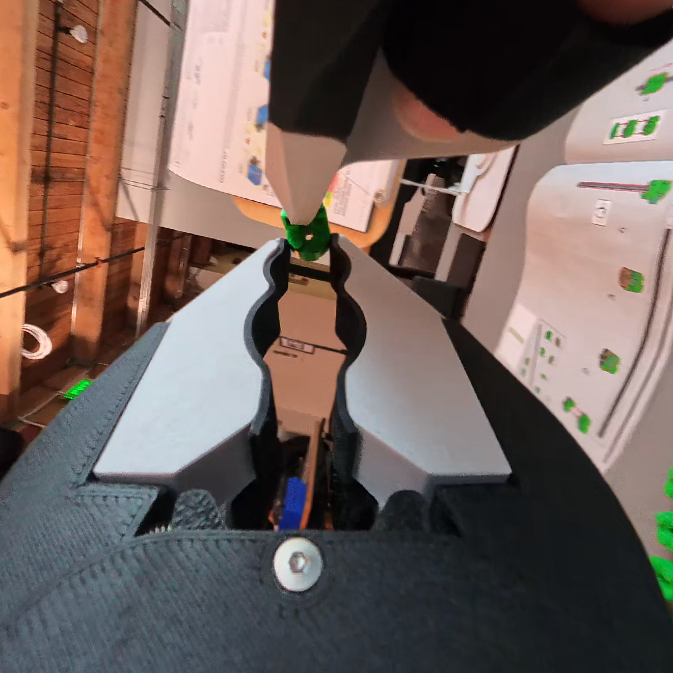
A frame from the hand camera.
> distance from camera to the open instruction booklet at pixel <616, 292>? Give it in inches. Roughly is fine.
10 inches.
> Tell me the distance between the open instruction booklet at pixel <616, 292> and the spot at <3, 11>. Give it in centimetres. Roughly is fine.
374 centimetres.
